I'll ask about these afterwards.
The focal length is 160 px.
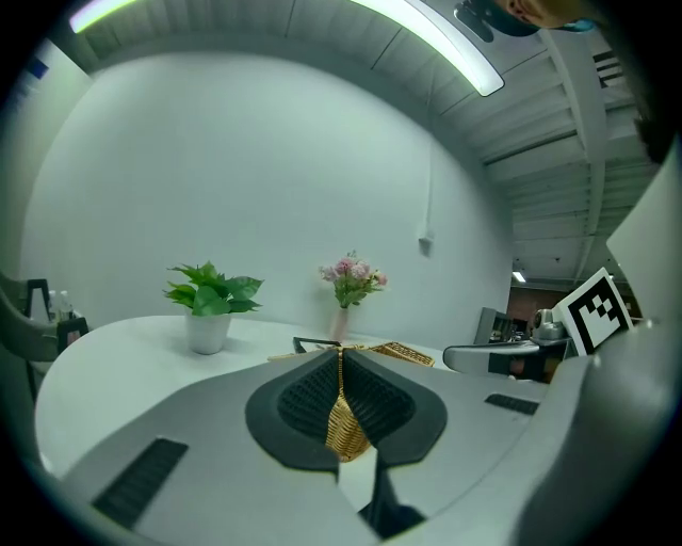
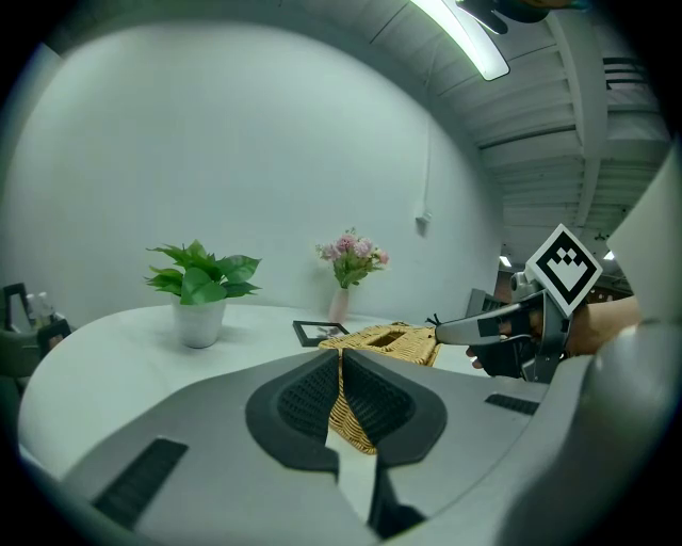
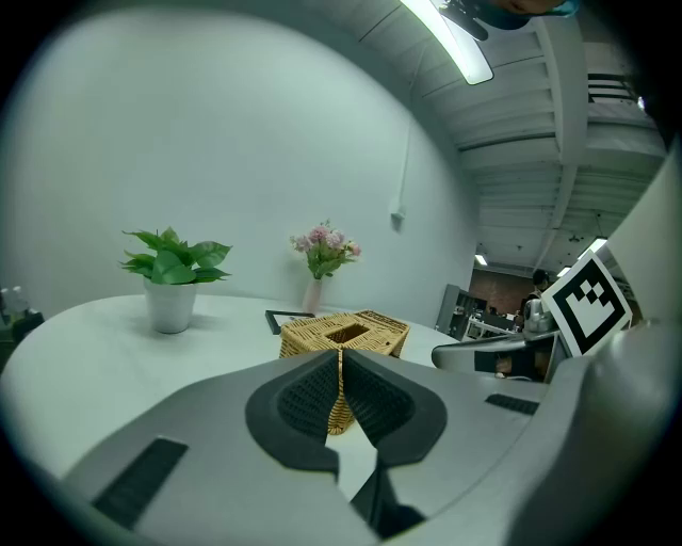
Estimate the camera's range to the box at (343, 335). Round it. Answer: 25 cm
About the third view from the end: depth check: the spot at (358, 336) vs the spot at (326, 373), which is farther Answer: The spot at (358, 336)
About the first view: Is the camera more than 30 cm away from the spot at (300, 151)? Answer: Yes
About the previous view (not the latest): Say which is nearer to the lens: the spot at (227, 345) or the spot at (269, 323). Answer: The spot at (227, 345)
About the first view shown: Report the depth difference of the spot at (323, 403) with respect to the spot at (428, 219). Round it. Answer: -81 cm
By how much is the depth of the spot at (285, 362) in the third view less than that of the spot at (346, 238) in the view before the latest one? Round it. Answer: 39 cm
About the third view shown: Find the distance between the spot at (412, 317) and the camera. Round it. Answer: 120 cm
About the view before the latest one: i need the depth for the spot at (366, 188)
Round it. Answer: 68 cm
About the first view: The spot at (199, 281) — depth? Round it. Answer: 25 cm
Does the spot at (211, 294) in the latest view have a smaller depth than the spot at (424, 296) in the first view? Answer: Yes
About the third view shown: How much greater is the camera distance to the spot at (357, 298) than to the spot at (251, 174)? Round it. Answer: 36 cm
